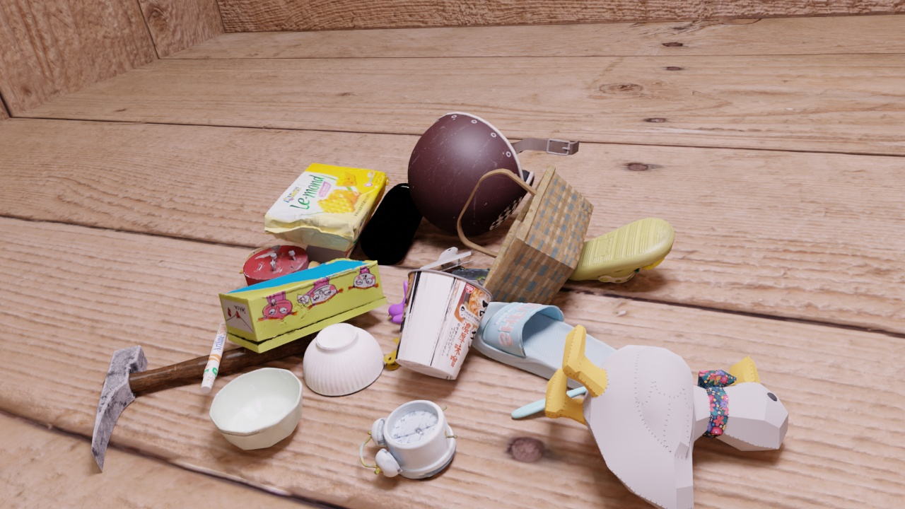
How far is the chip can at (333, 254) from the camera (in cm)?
124.4
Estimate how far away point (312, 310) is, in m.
0.946
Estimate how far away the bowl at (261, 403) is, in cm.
84.0
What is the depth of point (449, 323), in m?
0.830
